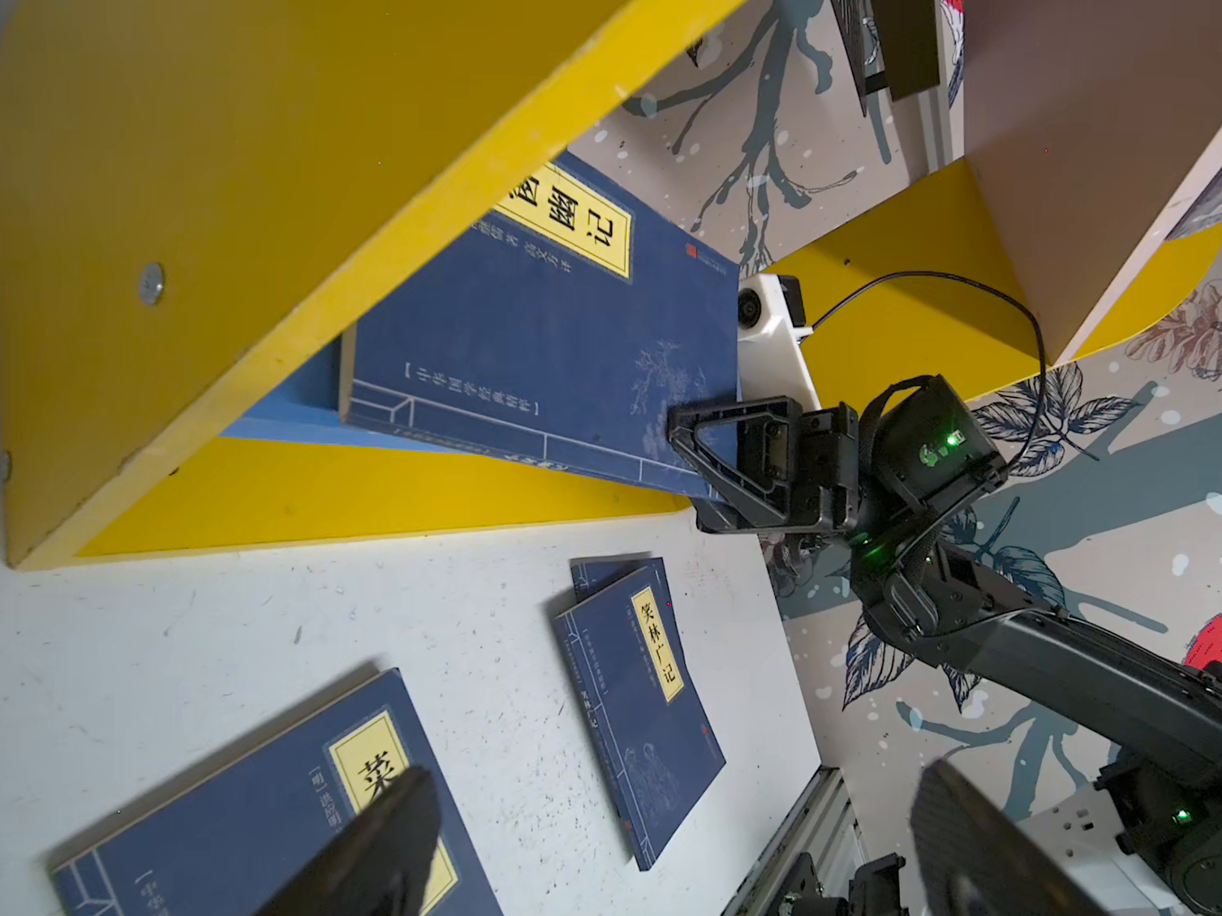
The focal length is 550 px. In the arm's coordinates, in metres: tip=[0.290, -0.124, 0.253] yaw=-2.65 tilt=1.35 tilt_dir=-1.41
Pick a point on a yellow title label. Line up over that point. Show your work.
Yellow title label: pixel (366, 755)
Going straight down, the gripper lands at: (127, 891)
Error right in the picture ≈ 0.068 m
Error up in the picture ≈ 0.054 m
Picture right, in the arm's axes = (cos(yaw), sin(yaw)) = (cos(-2.65), sin(-2.65)) = (-0.882, -0.472)
Picture up, in the arm's axes = (-sin(yaw), cos(yaw)) = (0.472, -0.882)
Move = error right * picture right + error up * picture up = 0.068 * (-0.882, -0.472) + 0.054 * (0.472, -0.882) = (-0.034, -0.080) m
Target = tip + move = (0.290, -0.124) + (-0.034, -0.080) = (0.256, -0.204) m
Length of the move = sqrt((-0.034)^2 + (-0.080)^2) = 0.087 m
Lined up before the move (within 0.02 m)? 0.087 >= 0.02, so no
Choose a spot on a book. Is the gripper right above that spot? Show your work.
Book: pixel (658, 752)
Going straight down, the gripper lands at: (127, 891)
Error right in the picture ≈ 0.304 m
Error up in the picture ≈ 0.106 m
Picture right, in the arm's axes = (cos(yaw), sin(yaw)) = (cos(-2.65), sin(-2.65)) = (-0.882, -0.472)
Picture up, in the arm's axes = (-sin(yaw), cos(yaw)) = (0.472, -0.882)
Move = error right * picture right + error up * picture up = 0.304 * (-0.882, -0.472) + 0.106 * (0.472, -0.882) = (-0.218, -0.237) m
Target = tip + move = (0.290, -0.124) + (-0.218, -0.237) = (0.072, -0.361) m
Length of the move = sqrt((-0.218)^2 + (-0.237)^2) = 0.322 m
Lined up (within 0.02 m)? 0.322 >= 0.02, so no
